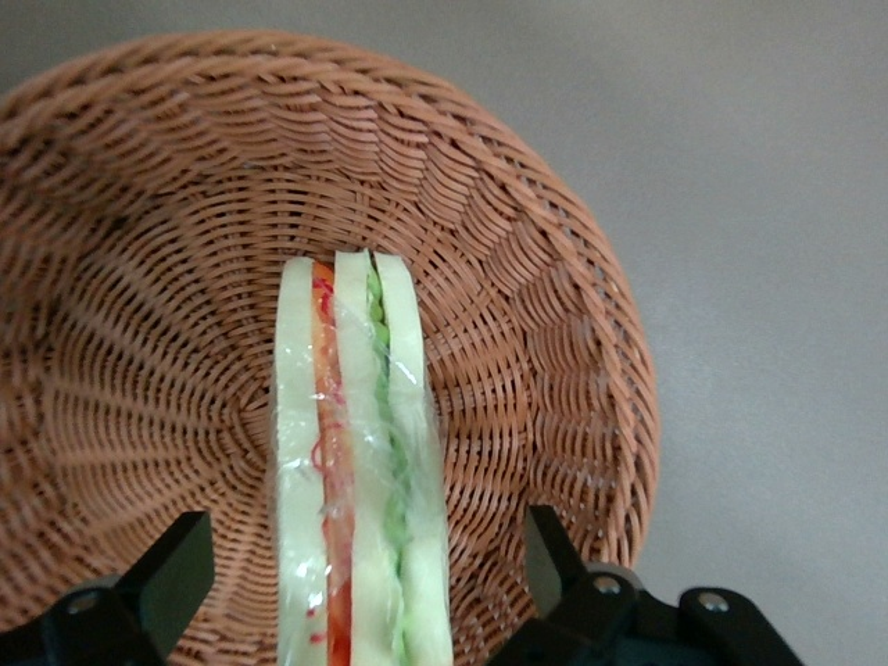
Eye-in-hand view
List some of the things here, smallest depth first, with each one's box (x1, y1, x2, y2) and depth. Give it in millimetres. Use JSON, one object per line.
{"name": "wrapped sandwich", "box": [272, 253, 452, 666], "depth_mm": 147}
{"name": "brown wicker basket", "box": [0, 32, 659, 665], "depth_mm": 219}

